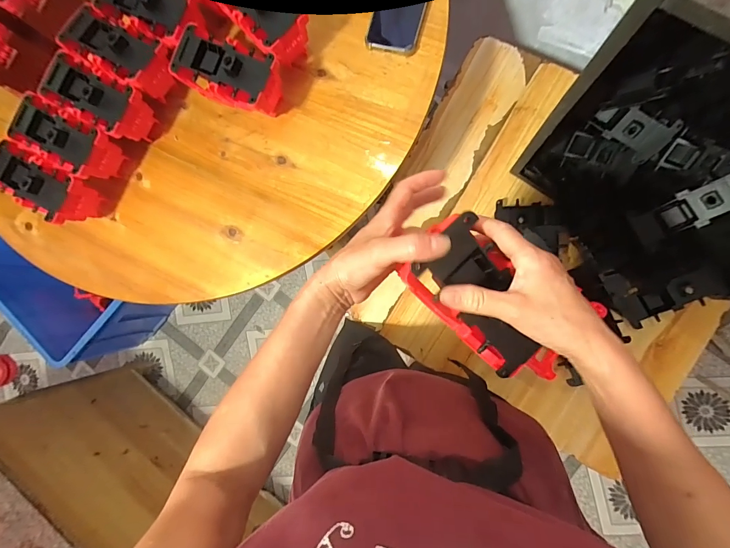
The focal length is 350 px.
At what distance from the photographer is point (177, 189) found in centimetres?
60.4

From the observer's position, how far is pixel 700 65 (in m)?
0.468

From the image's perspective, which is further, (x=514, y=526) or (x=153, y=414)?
(x=153, y=414)

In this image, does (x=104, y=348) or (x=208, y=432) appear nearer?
(x=208, y=432)

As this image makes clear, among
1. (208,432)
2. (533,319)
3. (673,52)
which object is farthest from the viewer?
(673,52)

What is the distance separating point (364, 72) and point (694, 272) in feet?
2.133

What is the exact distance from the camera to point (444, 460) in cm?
28.8

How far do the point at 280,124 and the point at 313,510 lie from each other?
55.8cm

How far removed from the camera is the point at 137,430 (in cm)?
103.0

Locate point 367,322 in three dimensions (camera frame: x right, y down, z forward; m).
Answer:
(0.005, 0.099, 0.715)

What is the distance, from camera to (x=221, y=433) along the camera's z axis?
29.7 cm

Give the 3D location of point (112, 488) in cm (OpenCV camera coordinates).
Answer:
(-70.6, 59.9, 96.6)

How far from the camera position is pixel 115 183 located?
60.9cm

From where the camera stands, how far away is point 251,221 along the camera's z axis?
580 millimetres

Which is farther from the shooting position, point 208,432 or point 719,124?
point 719,124

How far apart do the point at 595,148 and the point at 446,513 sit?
0.644 metres

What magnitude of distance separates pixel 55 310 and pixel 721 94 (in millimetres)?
1762

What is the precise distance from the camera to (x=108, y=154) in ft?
1.842

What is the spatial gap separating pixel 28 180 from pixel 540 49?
40.48 inches

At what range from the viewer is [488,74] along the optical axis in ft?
2.332

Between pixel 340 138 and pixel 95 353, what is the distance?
1.121 m

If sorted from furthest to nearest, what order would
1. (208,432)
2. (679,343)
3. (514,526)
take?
(679,343) > (208,432) > (514,526)

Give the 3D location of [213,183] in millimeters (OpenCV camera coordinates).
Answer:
(-259, -156, 592)
